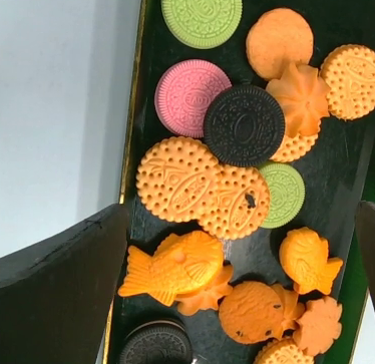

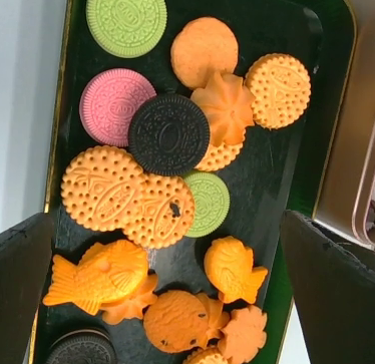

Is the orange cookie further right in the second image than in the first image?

No.

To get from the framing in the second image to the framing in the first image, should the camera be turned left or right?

Left.

